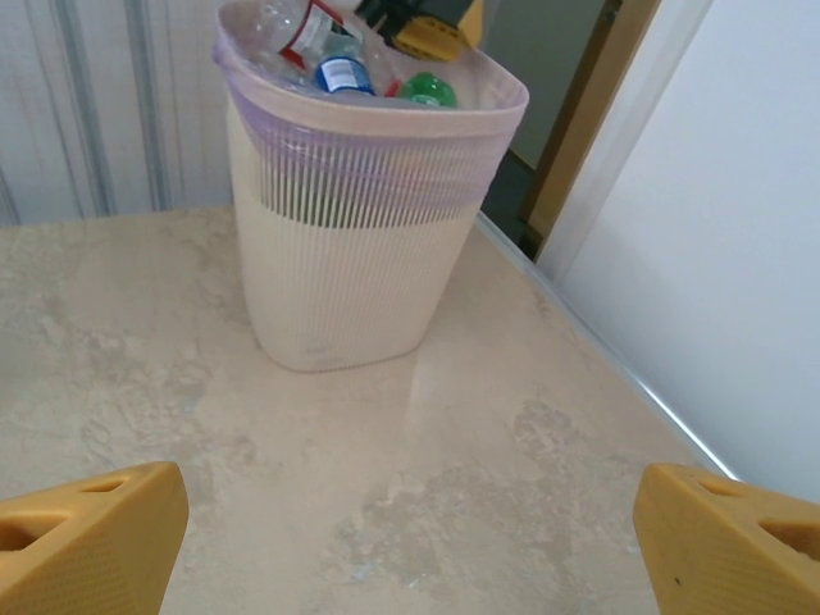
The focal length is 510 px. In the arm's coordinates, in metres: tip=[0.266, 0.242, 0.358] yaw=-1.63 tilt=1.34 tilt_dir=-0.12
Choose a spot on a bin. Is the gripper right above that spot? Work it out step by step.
Bin: at (356, 199)
Spot straight below the gripper: below the image
Offset right in the image ≈ -0.018 m
Offset up in the image ≈ 0.304 m
Image right, in the arm's axes = (cos(yaw), sin(yaw)) = (cos(-1.63), sin(-1.63)) = (-0.059, -0.998)
Image up, in the arm's axes = (-sin(yaw), cos(yaw)) = (0.998, -0.059)
Move = offset right × image right + offset up × image up = -0.018 × (-0.059, -0.998) + 0.304 × (0.998, -0.059) = (0.304, 0.000) m
New position = tip + move = (0.266, 0.242) + (0.304, 0.000) = (0.570, 0.242) m
Distance to move = √(0.304² + 0.000²) = 0.304 m
Lined up (within 0.02 m)? 0.304 ≥ 0.02, so no
